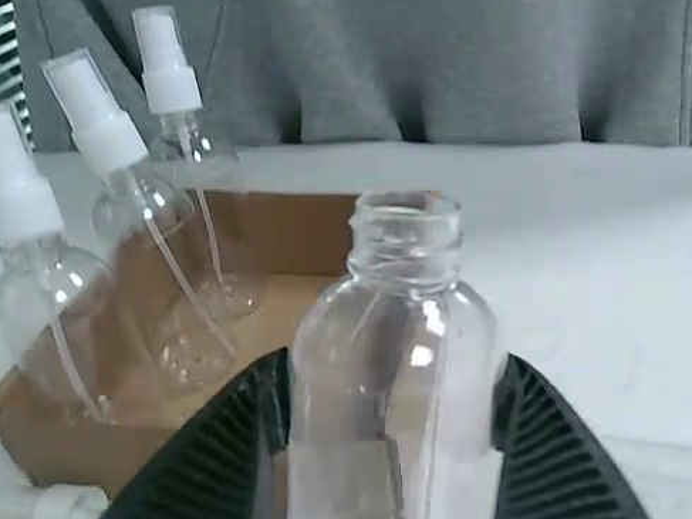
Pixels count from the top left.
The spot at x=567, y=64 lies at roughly 424 mm from the camera.
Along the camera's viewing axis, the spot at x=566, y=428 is 106 mm out.
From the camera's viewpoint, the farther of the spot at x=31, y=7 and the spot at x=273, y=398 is the spot at x=31, y=7.
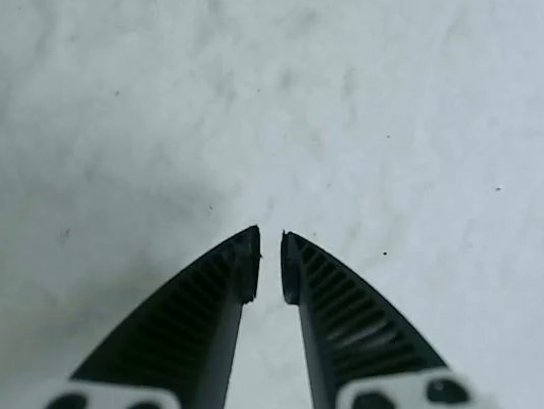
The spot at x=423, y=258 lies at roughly 178 mm from the camera.
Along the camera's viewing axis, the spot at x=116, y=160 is 144 mm out.
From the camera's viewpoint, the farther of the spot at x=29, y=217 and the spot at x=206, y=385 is the spot at x=29, y=217.
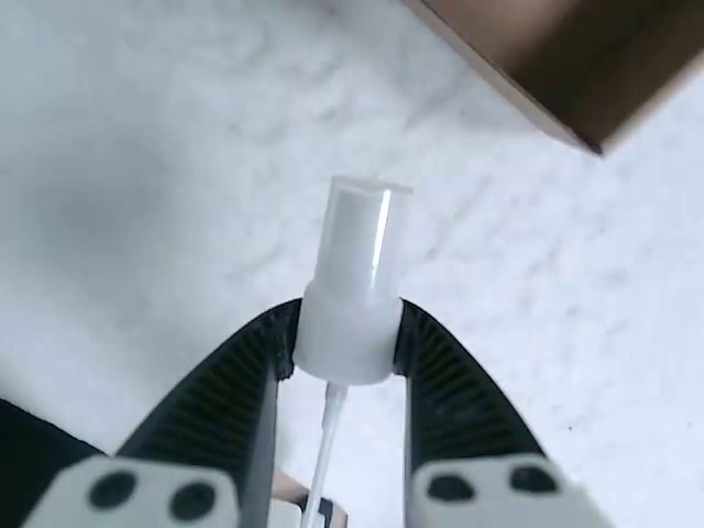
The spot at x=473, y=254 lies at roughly 221 mm from the camera.
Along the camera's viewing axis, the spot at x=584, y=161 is 207 mm out.
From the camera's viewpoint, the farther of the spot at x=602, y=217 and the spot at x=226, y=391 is the spot at x=602, y=217.
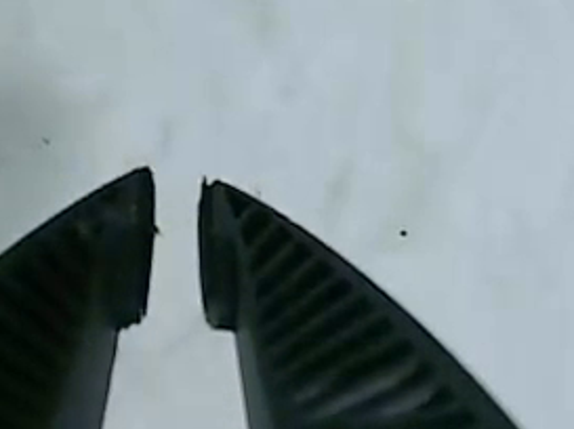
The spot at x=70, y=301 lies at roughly 109 mm from the camera.
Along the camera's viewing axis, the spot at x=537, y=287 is 189 mm out.
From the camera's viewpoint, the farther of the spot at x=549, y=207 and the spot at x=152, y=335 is the spot at x=549, y=207.
